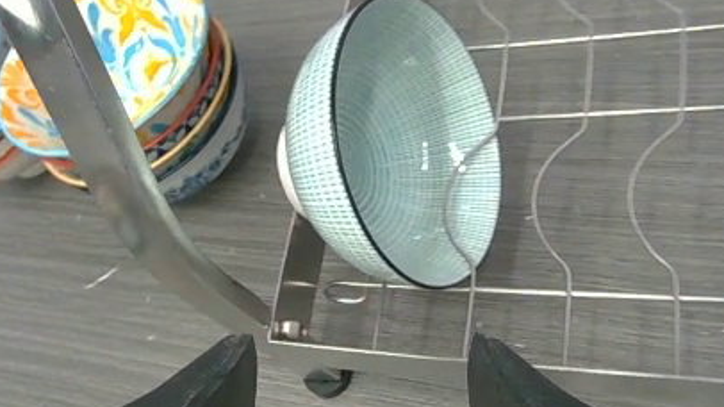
Can you see if the pale mint bowl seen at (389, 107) is left of the fingertips?
Answer:
no
How far into the scene is the pale mint bowl, counting from the camera?
Answer:
It's roughly 30.6 centimeters from the lens.
